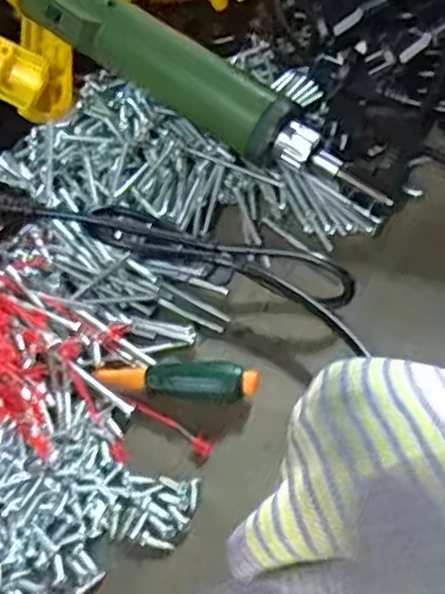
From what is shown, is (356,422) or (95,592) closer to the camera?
(356,422)

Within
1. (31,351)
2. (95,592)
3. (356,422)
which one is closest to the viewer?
(356,422)

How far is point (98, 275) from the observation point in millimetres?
357

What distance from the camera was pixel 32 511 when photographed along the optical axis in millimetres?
295

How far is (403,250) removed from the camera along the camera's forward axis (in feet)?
1.202

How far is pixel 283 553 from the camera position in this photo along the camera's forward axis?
0.723ft

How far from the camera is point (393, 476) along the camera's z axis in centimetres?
21.2

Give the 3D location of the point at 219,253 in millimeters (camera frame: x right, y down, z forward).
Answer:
(-1, -22, 346)

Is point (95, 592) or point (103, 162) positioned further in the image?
point (103, 162)

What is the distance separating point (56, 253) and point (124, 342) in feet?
0.198

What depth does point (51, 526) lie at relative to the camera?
293 millimetres

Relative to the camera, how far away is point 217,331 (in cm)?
34.8

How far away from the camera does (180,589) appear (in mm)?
280

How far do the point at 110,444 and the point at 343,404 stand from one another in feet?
0.399

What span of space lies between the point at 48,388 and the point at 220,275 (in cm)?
10.1

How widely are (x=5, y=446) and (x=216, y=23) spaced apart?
0.311 metres

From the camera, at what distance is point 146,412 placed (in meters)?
0.322

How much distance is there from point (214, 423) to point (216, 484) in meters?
0.028

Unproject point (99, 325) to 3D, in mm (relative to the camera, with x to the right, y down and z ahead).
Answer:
(-60, 14, 343)

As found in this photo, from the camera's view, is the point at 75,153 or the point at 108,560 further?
the point at 75,153

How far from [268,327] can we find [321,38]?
0.195m

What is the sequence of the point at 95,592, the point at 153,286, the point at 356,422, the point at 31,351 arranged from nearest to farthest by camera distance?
1. the point at 356,422
2. the point at 95,592
3. the point at 31,351
4. the point at 153,286

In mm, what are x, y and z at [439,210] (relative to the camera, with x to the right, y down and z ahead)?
(119, -47, 378)
